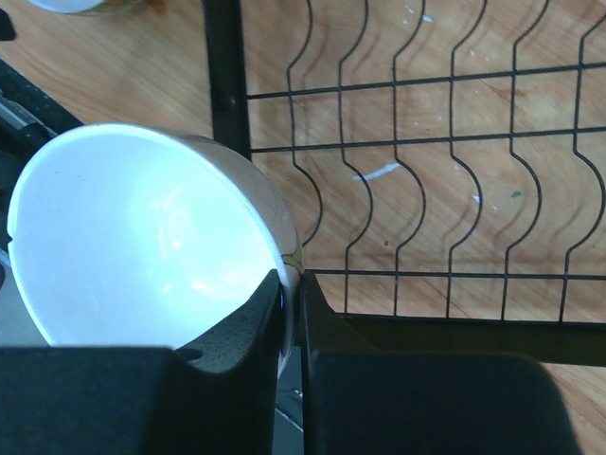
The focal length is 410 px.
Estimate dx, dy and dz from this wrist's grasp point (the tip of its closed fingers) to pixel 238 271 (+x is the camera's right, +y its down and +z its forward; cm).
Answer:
(-2.6, 0.2, 3.9)

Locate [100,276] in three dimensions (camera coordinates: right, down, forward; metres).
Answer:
(-0.089, 0.021, 0.180)

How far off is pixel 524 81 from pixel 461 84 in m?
0.038

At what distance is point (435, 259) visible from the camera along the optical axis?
0.968ft

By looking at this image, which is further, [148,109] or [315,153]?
[148,109]

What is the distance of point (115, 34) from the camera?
1.054 feet

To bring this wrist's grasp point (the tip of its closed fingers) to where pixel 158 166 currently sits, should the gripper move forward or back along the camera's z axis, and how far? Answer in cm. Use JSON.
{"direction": "forward", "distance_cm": 2.2}

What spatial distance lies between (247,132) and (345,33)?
9.6 centimetres

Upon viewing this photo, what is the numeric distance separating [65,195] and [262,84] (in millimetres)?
179

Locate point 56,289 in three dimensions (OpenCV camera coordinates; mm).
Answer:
(-102, 26, 169)

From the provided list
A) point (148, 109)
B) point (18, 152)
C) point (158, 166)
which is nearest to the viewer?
point (158, 166)

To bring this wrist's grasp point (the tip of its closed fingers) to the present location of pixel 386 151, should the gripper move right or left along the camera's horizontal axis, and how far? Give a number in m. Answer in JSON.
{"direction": "right", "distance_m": 0.064}

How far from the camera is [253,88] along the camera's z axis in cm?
30.3

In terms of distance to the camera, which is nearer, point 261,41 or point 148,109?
point 261,41

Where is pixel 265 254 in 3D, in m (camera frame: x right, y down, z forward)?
(-0.016, 0.012, 0.182)

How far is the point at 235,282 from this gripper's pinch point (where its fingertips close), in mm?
49

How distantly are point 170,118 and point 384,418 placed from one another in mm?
329

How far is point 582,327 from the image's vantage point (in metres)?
0.259

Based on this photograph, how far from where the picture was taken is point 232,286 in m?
0.189

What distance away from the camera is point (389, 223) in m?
0.298

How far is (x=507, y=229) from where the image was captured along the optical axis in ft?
0.915

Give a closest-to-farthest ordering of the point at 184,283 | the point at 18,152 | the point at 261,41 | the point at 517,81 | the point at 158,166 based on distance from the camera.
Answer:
the point at 158,166 → the point at 184,283 → the point at 517,81 → the point at 261,41 → the point at 18,152

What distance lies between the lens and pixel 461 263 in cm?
29.1

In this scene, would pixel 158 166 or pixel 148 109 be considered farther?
pixel 148 109

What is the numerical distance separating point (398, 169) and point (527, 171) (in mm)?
85

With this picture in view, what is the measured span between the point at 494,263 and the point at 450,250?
0.032 metres

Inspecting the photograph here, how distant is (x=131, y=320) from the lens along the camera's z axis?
0.183 meters
